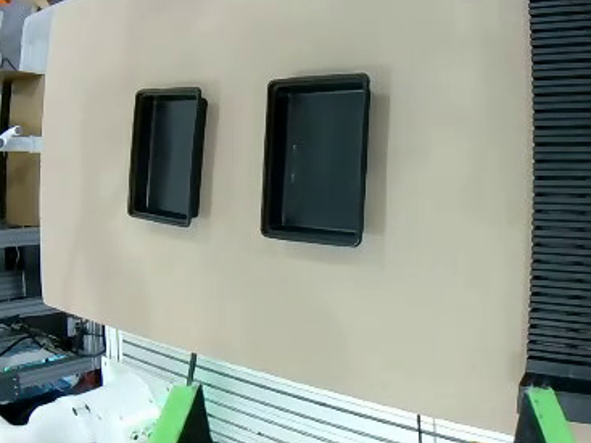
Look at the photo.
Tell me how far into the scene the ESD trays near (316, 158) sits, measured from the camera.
680 millimeters

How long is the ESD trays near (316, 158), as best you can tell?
191 millimeters

